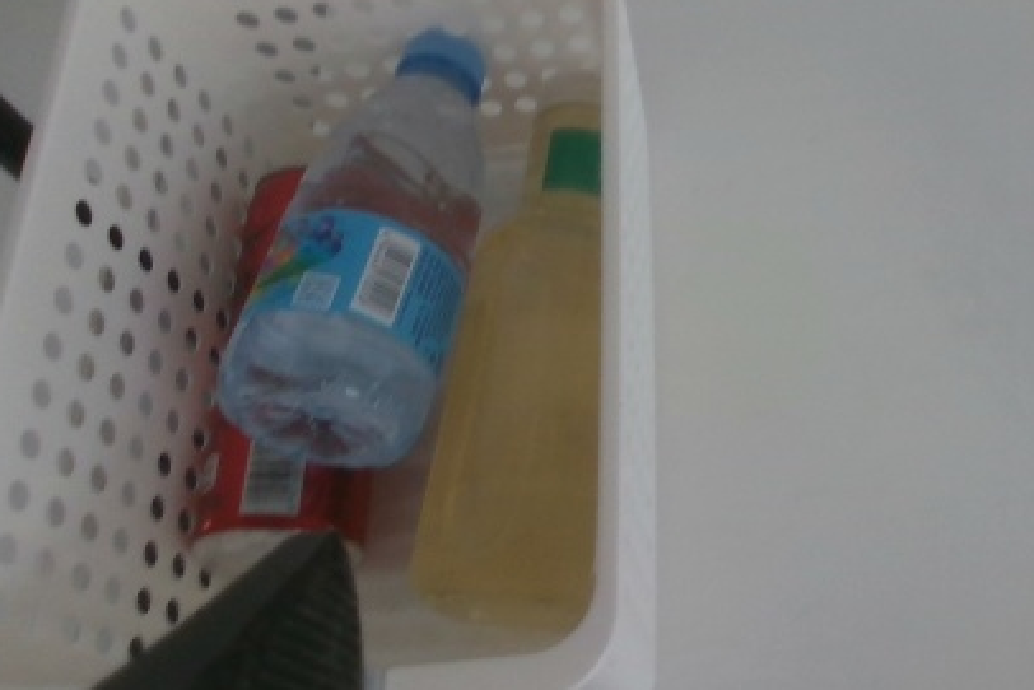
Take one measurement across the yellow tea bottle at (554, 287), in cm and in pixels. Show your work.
Physical size ≈ 19.1 cm
Opposite edges: (493, 625), (588, 104)
Size in the image = √((588 − 493)² + (625 − 104)²) = 530 px
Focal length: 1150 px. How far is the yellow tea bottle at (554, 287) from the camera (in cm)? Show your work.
Distance from the camera = focal length × physical size ÷ size in the image = 1150 × 19.1 ÷ 530 = 41.4 cm
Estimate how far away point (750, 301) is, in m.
0.452
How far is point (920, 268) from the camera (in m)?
0.447
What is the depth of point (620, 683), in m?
0.326
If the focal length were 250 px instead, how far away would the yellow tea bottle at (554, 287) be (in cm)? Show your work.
Distance from the camera = focal length × physical size ÷ size in the image = 250 × 19.1 ÷ 530 = 9.0 cm
